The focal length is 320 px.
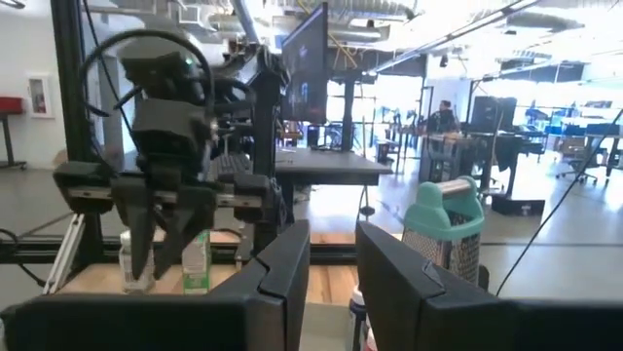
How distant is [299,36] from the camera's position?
1194 millimetres

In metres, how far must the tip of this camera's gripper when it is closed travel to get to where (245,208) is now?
0.229

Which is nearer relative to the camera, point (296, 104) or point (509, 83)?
point (296, 104)

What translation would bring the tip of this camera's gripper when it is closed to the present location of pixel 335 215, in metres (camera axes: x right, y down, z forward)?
(0.270, 0.392, 3.269)

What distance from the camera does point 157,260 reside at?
24.8cm

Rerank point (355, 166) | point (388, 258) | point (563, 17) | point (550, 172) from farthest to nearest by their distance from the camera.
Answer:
point (550, 172) > point (563, 17) > point (355, 166) > point (388, 258)

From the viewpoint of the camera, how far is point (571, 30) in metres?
4.095

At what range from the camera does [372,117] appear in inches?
188.76

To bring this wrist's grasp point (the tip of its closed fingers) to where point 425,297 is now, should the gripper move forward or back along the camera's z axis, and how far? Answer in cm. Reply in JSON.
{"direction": "back", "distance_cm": 5.1}

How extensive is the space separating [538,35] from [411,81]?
1723mm

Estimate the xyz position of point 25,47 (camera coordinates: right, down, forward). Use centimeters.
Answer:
(-390.9, -179.4, 433.2)

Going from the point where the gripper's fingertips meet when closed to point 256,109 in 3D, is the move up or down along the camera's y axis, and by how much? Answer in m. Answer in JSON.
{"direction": "up", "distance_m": 0.150}

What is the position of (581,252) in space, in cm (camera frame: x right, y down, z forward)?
(260.1, 71.1, 298.5)

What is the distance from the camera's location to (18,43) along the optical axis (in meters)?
4.301

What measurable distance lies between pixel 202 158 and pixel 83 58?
470 mm

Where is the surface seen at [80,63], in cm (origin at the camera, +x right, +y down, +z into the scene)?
(-42.2, -20.9, 57.7)

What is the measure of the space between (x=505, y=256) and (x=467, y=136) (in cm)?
202.9

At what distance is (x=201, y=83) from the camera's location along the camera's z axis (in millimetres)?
332

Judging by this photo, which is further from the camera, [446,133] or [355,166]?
[446,133]

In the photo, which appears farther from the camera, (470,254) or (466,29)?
(466,29)

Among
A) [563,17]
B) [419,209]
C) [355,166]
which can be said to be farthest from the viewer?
[563,17]

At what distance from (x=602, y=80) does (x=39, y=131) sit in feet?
25.314

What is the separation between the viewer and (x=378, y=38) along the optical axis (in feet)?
15.183

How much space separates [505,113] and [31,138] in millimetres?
6608

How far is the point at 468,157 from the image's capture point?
433.4 centimetres

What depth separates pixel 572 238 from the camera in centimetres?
322.0

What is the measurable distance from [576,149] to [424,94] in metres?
2.118
